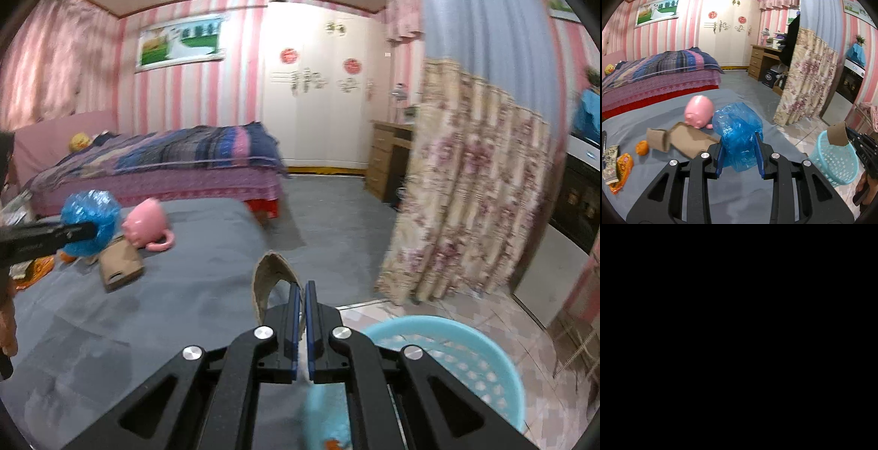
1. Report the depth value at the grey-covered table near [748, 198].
Approx. 5.9 inches
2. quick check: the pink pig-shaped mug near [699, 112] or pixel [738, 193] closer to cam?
Pixel [738, 193]
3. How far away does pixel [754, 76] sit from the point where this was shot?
Approx. 86.7 inches
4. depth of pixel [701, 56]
Approx. 40.7 inches
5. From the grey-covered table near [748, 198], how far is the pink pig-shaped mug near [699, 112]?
Approx. 8.9 inches
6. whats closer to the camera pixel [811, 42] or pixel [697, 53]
Pixel [811, 42]
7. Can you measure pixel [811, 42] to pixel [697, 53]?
Approx. 52.3 inches
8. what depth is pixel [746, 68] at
Approx. 111.7 inches
